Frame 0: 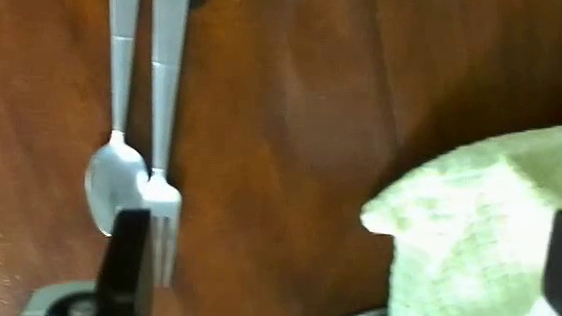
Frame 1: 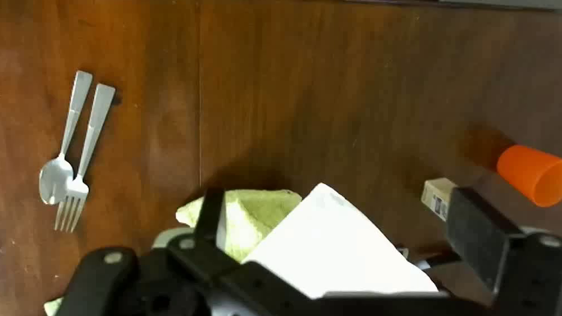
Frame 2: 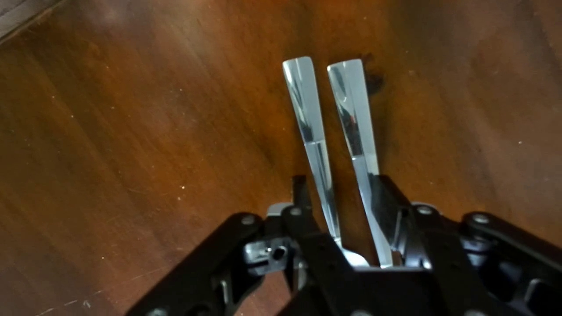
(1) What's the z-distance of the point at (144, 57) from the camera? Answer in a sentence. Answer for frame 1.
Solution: The scene depth at the point at (144, 57) is 45.3 cm.
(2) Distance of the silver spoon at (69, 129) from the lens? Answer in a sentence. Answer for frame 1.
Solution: The silver spoon at (69, 129) is at a depth of 45.8 cm.
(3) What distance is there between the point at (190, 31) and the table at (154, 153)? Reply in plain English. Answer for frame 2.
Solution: Straight-line distance, the point at (190, 31) to the table at (154, 153): 6.6 cm.
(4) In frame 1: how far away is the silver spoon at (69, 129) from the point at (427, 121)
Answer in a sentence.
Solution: The vector from the point at (427, 121) to the silver spoon at (69, 129) has a length of 48.4 cm.
